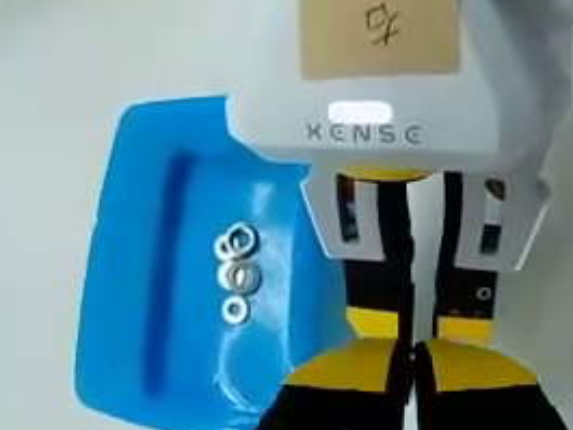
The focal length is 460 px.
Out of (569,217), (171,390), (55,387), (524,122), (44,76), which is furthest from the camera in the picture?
(44,76)

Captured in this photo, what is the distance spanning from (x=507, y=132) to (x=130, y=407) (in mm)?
211

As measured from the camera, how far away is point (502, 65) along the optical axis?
61mm

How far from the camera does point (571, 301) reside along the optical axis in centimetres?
19.5

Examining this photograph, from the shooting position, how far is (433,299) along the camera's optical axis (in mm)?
220

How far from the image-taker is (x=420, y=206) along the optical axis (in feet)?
0.781

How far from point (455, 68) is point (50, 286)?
317mm

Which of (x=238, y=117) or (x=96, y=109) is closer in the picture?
(x=238, y=117)

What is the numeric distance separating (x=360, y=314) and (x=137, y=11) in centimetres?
33.8

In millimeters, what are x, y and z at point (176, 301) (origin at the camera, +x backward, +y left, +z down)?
(-261, 66, 51)

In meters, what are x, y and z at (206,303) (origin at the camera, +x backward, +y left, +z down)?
(-0.254, 0.047, 0.050)

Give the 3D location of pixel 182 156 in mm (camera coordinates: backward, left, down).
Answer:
(-287, 67, -35)

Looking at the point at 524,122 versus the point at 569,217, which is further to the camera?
the point at 569,217

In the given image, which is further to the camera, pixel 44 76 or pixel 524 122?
pixel 44 76

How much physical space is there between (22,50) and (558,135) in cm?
50.7

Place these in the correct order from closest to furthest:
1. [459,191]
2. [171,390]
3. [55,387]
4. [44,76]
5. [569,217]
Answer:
[459,191] < [569,217] < [171,390] < [55,387] < [44,76]

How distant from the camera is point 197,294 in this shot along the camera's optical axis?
0.258 metres

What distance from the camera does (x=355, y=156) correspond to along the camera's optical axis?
0.074 metres

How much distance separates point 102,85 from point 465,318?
324 millimetres

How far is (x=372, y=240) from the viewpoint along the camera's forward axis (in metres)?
0.161

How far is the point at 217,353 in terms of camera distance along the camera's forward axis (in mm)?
243

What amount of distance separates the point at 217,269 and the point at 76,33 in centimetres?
29.3

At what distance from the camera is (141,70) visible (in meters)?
0.341
